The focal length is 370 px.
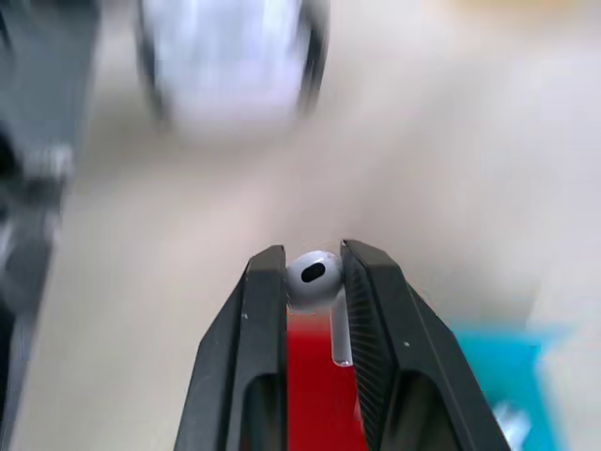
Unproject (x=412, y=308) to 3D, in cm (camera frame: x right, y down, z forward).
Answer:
(2.2, 1.6, 6.8)

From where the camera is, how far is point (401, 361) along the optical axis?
60 millimetres

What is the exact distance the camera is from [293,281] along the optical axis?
0.305 feet

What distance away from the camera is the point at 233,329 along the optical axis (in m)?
0.07

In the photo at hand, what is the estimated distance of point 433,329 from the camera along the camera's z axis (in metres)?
0.07

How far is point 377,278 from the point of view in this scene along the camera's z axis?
0.242ft

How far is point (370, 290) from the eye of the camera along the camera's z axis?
7.2cm

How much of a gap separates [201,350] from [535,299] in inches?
9.09

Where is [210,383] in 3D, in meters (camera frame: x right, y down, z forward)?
(-0.013, 0.026, 0.060)

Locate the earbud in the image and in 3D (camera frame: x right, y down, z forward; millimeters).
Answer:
(315, 279), at (6, 14, 94)

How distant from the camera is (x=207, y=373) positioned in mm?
61

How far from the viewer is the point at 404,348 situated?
0.06m
